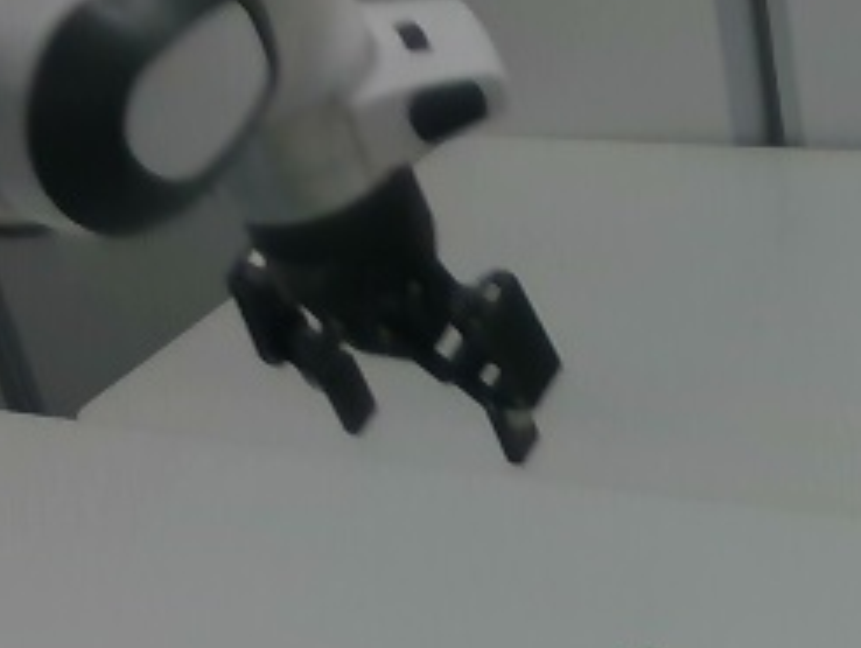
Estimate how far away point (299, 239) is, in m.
0.874
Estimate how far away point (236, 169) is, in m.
0.840
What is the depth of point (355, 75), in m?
0.834
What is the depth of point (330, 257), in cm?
88.1
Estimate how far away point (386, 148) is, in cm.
85.4
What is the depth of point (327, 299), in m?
0.899
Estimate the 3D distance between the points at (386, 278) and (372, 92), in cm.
8.8
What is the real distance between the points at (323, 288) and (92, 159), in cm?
17.3
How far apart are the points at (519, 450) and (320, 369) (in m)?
0.101
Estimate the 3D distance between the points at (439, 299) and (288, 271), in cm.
6.6
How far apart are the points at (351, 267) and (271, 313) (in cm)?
10.3
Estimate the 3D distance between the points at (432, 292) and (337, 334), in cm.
5.5
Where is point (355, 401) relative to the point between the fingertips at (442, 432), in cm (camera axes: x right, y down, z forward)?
-4.3, -1.6, 0.7
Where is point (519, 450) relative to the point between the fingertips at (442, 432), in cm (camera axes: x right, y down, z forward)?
3.9, 1.0, -2.8
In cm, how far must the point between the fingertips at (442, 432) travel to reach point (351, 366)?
5.4
